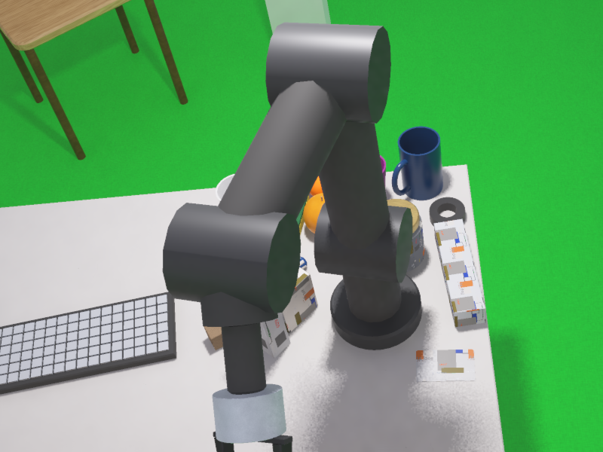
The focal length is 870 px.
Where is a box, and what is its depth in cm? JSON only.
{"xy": [459, 273], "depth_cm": 134.8}
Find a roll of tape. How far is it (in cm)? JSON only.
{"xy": [446, 206], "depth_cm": 148.2}
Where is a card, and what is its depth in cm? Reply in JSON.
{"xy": [445, 365], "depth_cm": 128.8}
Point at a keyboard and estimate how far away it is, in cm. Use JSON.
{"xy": [87, 342], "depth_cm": 140.8}
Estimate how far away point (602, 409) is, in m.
1.908
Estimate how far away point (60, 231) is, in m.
1.612
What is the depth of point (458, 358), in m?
1.293
